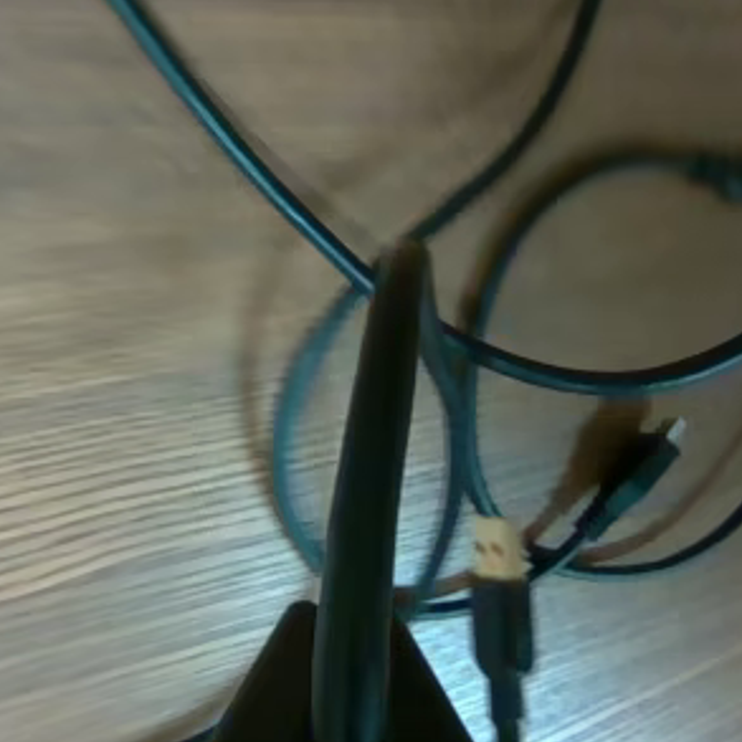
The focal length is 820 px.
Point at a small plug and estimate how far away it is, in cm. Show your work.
Pixel: (649, 454)
Edges: (584, 533), (679, 418)
Size in the image = √((679 - 584)² + (533 - 418)²) = 149 px
Physical size ≈ 5.1 cm
Distance from the camera = focal length · physical size / size in the image = 820 · 5.1 / 149 = 28.1 cm
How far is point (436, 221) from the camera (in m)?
0.236
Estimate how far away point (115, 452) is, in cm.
21.0
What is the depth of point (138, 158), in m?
0.197
